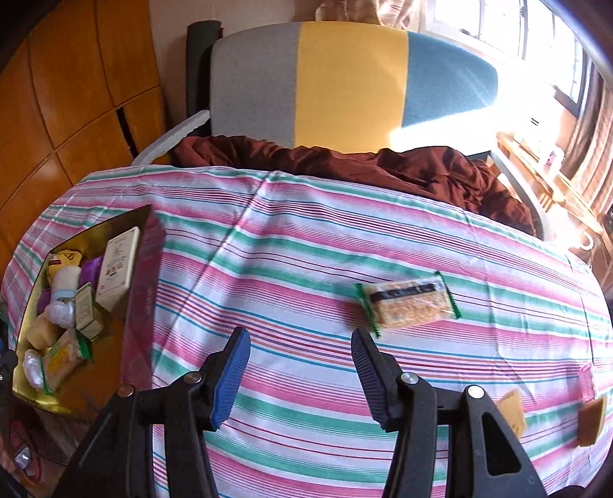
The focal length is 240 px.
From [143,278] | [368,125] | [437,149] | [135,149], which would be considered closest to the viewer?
[143,278]

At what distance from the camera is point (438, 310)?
20.9 cm

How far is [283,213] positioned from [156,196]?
25.1 centimetres

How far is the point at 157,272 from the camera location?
251 millimetres

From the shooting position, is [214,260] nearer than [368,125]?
Yes

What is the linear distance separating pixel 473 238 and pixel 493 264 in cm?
5.3

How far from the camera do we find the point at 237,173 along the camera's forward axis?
393 millimetres

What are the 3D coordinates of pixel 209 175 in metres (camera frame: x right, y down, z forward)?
(-0.176, -0.138, 0.394)

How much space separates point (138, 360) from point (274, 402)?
130 millimetres

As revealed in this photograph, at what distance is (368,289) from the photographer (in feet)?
0.75

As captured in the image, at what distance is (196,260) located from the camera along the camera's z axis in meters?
0.27

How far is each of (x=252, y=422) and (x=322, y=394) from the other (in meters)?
0.07

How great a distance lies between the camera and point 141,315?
0.19 meters

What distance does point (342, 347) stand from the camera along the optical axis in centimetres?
20.5

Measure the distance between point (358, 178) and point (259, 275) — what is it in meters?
0.24

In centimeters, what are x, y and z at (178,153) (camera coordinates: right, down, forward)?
(-29.7, -23.0, 46.9)

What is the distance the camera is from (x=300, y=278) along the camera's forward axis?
25.4cm

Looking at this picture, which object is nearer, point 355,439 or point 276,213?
point 355,439

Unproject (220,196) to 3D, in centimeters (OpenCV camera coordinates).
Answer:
(-13.5, -8.4, 35.2)

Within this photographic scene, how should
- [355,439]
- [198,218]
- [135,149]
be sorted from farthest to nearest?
[135,149] > [198,218] > [355,439]

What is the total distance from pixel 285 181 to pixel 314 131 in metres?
0.54

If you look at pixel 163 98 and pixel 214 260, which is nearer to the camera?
pixel 214 260

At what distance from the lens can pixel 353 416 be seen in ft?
0.53
